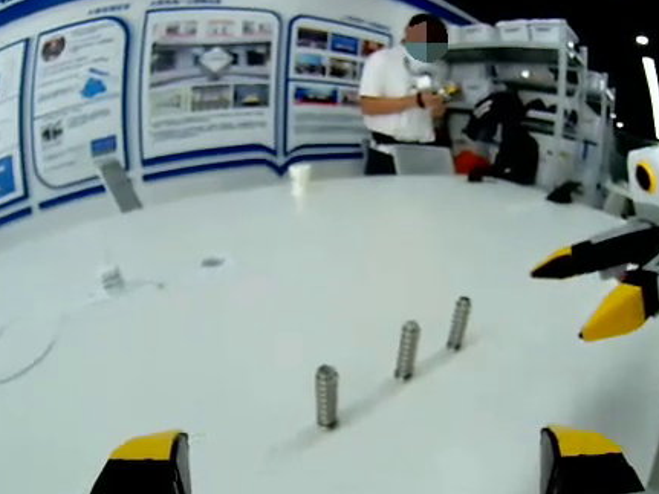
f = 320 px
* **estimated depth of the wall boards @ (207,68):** 1.805 meters
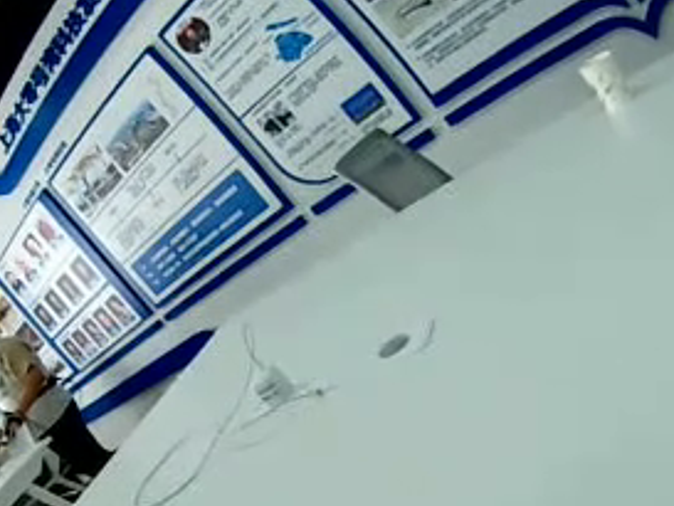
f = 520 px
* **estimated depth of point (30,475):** 1.850 meters
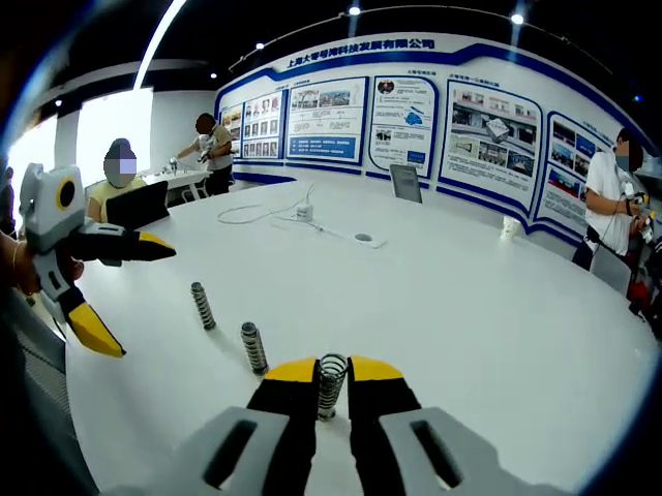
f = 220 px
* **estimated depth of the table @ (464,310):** 0.271 meters
